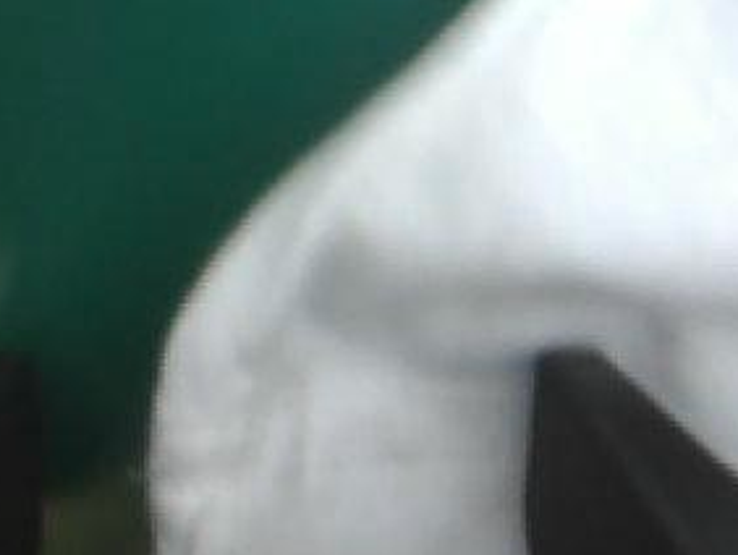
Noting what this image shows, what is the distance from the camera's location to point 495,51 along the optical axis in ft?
0.360

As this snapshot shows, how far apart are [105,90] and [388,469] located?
44 mm

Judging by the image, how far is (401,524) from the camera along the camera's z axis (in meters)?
0.128

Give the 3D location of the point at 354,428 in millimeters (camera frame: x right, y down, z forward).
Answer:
(-1, 14, 124)

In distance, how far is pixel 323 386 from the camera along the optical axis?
123 millimetres

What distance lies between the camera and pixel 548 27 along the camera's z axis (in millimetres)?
109

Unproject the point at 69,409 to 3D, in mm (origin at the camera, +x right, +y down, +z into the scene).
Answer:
(-29, 13, 128)

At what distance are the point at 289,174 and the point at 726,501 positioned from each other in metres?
0.047

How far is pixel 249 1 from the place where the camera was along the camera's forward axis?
0.114 meters

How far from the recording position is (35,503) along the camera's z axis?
11.6cm

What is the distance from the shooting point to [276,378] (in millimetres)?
122

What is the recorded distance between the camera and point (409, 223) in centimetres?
11.5

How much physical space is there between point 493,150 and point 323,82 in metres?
0.017

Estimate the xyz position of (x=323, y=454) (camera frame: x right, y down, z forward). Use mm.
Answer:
(-4, 16, 125)

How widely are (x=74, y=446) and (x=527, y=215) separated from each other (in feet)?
0.165

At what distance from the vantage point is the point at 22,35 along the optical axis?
0.376ft

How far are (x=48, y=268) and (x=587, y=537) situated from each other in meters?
0.054

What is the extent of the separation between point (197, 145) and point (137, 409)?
2.7 centimetres
